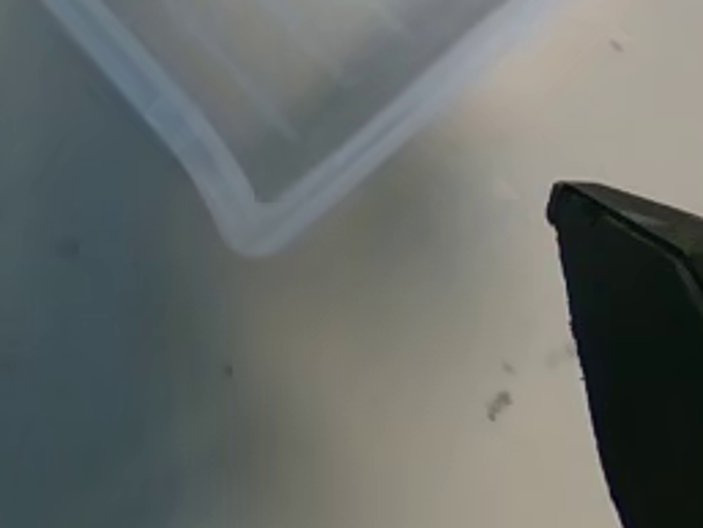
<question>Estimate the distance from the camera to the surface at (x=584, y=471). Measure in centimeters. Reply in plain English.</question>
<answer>Around 18.1 cm.</answer>
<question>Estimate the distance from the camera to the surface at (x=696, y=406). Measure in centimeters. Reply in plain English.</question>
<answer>Around 10.2 cm.</answer>
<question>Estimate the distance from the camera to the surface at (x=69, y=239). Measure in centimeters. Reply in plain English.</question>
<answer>Around 17.9 cm.</answer>
